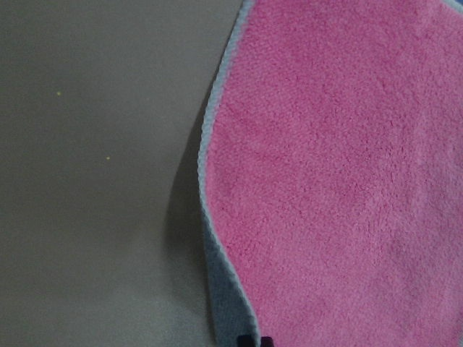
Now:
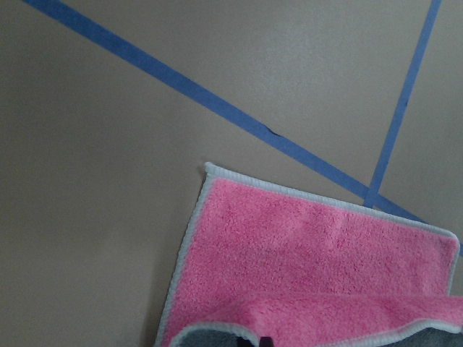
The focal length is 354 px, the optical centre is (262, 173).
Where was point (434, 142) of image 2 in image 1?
out of view
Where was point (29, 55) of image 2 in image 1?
out of view
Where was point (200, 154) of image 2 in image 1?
out of view
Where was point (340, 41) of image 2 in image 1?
out of view
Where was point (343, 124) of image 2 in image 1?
out of view
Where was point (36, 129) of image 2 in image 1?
out of view
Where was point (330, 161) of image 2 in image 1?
out of view
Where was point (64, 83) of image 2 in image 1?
out of view
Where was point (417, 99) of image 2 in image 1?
out of view
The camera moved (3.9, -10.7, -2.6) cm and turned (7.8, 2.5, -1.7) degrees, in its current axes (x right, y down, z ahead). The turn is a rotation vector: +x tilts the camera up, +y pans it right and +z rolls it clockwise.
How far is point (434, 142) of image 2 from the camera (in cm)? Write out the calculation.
In image 1: out of view, so can't triangulate
Depth by eye ≈ 31.2 cm
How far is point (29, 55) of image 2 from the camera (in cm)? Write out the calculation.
In image 1: out of view, so can't triangulate
Depth by eye ≈ 17.8 cm
